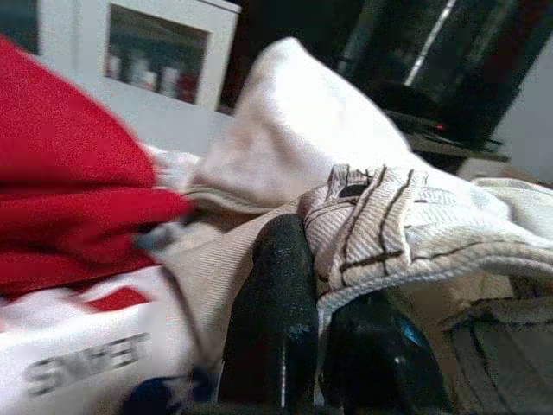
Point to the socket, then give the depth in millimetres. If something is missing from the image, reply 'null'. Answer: null
